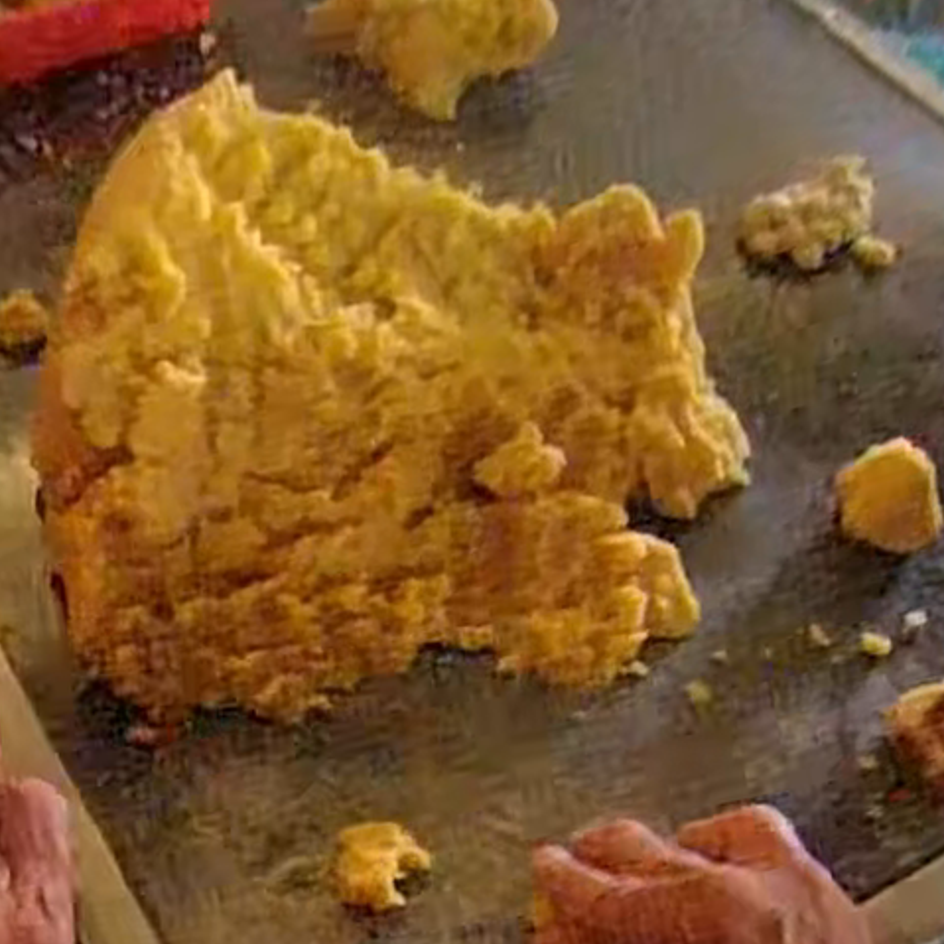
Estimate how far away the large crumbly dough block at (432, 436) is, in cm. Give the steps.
Edge pixels: (31, 436), (747, 436)
Physical size ≈ 26.3 cm
Apparent size = 747 - 31 = 716 px
Focal length ≈ 1400 px
Depth = focal length · physical size / apparent size = 1400 · 26.3 / 716 = 51.4 cm
